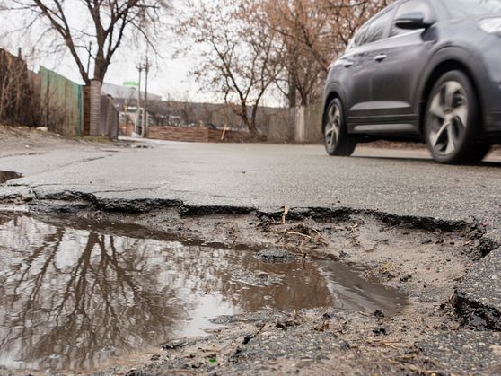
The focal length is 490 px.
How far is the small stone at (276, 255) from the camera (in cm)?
197.8
